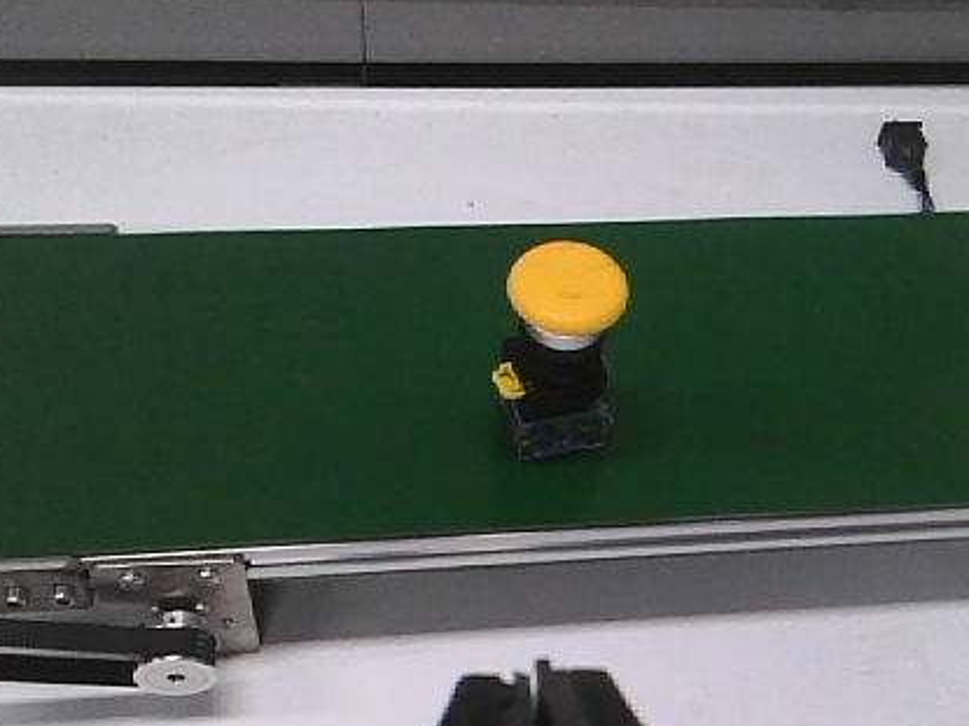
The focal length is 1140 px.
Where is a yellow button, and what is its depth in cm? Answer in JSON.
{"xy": [568, 290], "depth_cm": 35.9}
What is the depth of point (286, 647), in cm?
43.4
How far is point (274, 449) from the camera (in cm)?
40.1
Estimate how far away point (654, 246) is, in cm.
47.1
